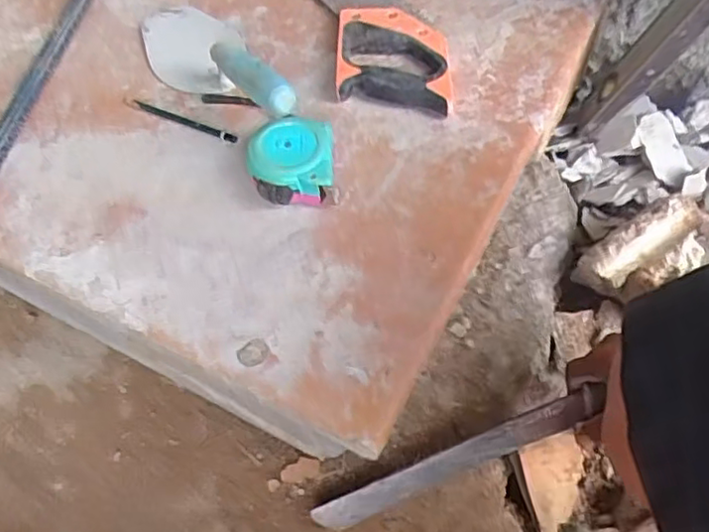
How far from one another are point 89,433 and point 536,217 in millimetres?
505

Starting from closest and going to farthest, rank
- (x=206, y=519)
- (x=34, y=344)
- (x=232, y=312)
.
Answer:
(x=232, y=312), (x=206, y=519), (x=34, y=344)

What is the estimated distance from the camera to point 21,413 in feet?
2.059

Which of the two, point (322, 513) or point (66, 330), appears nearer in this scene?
point (322, 513)

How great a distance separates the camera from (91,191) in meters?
0.591

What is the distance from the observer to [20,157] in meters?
0.611

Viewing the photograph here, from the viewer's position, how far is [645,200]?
74.1 centimetres

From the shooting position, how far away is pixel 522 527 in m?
0.572

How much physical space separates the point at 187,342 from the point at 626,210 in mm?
517

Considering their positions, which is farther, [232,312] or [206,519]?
[206,519]

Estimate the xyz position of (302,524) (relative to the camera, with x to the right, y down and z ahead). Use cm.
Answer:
(-4.5, 22.5, 57.2)

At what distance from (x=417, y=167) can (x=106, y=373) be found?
36.5cm

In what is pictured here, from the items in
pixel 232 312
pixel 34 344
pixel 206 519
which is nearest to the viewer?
pixel 232 312

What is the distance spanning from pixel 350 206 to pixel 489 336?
194 mm

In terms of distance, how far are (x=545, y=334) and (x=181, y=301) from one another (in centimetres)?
35.7

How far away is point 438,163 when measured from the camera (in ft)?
1.981

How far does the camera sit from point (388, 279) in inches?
21.13

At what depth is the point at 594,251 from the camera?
25.88 inches

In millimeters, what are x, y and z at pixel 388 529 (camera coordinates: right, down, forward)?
(29, 228, 568)

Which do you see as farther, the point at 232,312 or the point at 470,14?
the point at 470,14

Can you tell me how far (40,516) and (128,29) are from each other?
50.1 cm

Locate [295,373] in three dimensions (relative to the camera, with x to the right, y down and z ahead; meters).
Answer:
(-0.044, 0.081, 0.492)

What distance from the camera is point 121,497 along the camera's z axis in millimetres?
588
